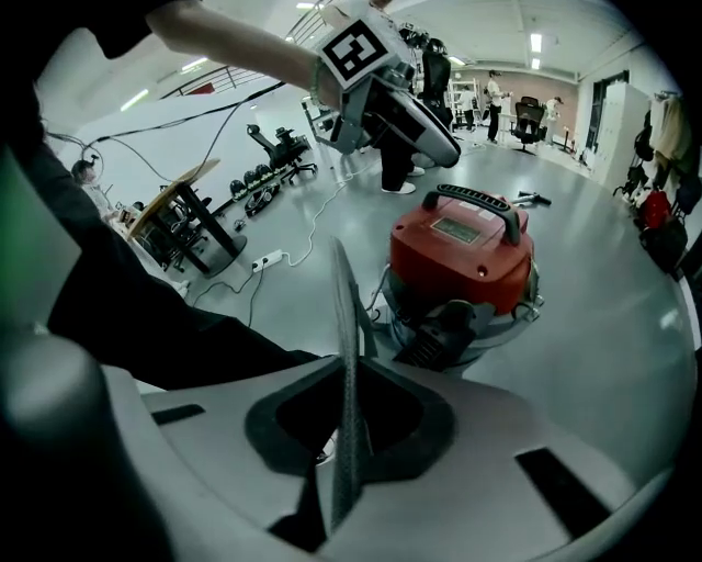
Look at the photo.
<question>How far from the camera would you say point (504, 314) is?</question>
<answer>0.18 meters from the camera.</answer>
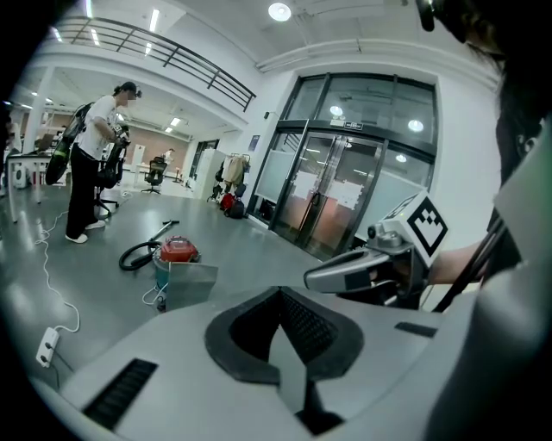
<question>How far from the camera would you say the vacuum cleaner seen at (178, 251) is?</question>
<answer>0.65 meters from the camera.</answer>
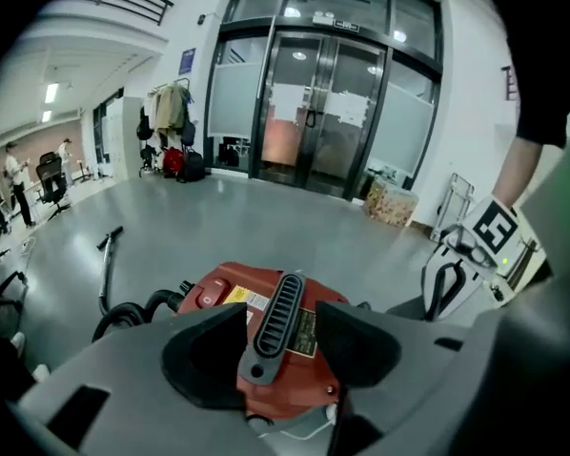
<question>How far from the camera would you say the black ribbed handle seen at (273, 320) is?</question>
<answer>0.13 meters from the camera.</answer>
